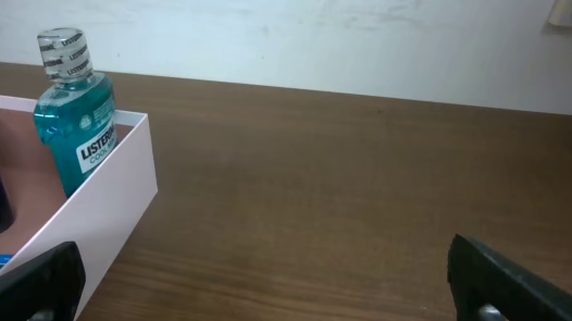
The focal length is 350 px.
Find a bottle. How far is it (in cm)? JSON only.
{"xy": [75, 107], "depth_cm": 25.8}
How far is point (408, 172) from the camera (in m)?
0.419
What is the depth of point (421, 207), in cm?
36.7
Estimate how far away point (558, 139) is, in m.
0.500
